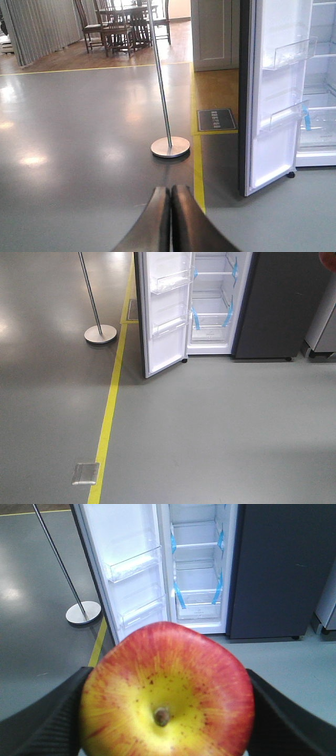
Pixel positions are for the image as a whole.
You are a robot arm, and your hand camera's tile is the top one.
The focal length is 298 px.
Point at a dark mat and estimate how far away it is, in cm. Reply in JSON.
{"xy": [216, 119], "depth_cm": 248.2}
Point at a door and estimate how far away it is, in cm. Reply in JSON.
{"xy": [279, 91], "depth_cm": 132.1}
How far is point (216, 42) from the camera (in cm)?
375.9
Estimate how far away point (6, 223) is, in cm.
155.1
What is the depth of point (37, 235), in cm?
144.9
